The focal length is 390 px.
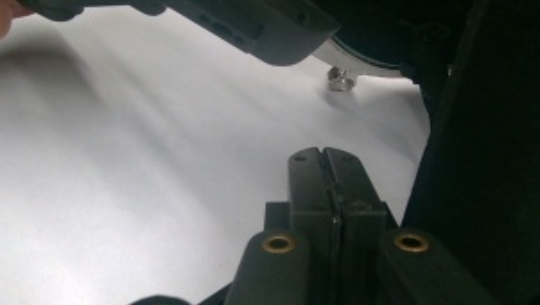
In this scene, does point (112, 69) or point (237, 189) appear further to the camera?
point (112, 69)

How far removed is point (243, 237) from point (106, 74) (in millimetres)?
103

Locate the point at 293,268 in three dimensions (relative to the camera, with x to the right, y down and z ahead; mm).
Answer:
(4, 19, 62)

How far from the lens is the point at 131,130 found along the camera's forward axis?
0.516 feet

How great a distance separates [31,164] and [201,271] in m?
0.081

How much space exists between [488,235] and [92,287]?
11.0cm

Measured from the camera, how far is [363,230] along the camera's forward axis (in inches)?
2.92

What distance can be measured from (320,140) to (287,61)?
0.150 feet

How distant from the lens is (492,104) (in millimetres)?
84

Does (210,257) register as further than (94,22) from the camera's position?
No

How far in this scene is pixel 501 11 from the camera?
79mm

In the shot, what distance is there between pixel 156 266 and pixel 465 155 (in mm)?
95

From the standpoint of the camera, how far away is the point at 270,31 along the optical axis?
4.04 inches

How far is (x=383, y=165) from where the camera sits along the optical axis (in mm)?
140

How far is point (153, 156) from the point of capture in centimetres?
14.9

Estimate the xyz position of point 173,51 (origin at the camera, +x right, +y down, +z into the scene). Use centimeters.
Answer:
(-4.5, -4.7, 18.5)

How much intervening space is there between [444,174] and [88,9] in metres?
0.198

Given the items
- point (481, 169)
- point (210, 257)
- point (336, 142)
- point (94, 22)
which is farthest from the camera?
point (94, 22)

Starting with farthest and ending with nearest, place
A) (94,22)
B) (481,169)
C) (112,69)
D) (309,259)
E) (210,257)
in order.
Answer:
(94,22), (112,69), (210,257), (481,169), (309,259)

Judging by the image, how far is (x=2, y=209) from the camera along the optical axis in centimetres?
13.9

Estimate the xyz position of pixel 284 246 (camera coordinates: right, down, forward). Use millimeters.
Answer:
(3, 17, 70)

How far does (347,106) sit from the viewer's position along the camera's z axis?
0.158 m

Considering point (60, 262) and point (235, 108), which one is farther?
point (235, 108)
